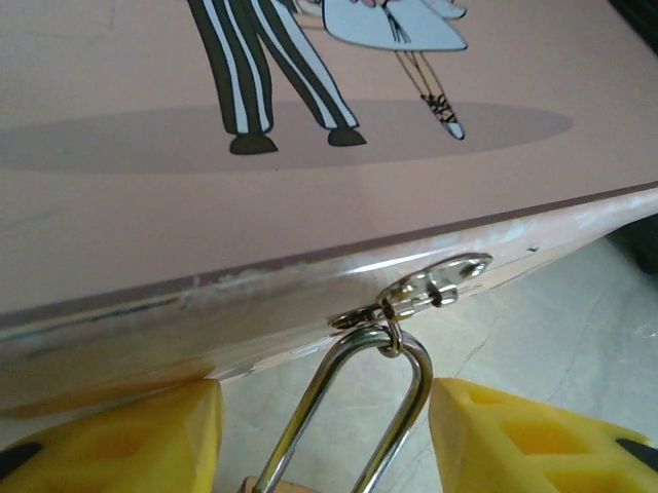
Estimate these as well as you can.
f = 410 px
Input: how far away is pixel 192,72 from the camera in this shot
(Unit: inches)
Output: 2.1 inches.
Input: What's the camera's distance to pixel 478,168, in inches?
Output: 2.6 inches.
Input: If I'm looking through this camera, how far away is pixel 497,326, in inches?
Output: 6.4 inches.
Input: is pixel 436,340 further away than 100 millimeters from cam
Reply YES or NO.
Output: YES.
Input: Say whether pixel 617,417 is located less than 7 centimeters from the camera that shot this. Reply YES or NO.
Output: NO.
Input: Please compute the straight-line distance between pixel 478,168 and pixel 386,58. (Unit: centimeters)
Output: 2.5 centimeters.
